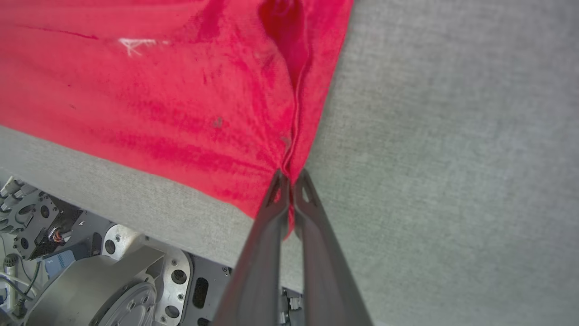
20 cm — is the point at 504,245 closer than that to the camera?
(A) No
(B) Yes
B
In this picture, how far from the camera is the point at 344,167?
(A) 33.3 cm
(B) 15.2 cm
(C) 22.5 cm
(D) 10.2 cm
D
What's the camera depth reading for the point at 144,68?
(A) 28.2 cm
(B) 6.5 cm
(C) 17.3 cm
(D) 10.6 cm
D
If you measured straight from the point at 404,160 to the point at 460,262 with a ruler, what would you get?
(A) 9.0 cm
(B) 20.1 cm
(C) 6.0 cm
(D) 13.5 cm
C
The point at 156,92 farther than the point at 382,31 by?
2.0 cm
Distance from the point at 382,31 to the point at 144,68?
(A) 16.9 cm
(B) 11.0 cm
B
